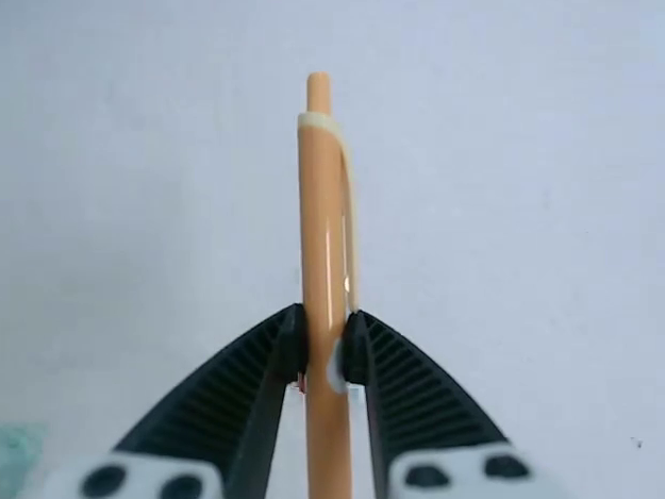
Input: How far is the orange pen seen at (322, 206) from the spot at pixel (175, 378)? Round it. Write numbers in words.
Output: eighteen centimetres
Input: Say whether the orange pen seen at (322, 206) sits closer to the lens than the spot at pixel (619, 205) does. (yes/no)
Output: yes
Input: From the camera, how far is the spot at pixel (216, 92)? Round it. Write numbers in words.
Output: thirty centimetres
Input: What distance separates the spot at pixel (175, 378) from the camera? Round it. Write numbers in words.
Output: twenty-eight centimetres
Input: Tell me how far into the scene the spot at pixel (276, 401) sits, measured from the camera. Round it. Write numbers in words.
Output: eleven centimetres
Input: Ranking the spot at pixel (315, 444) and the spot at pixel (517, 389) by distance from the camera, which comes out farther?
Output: the spot at pixel (517, 389)
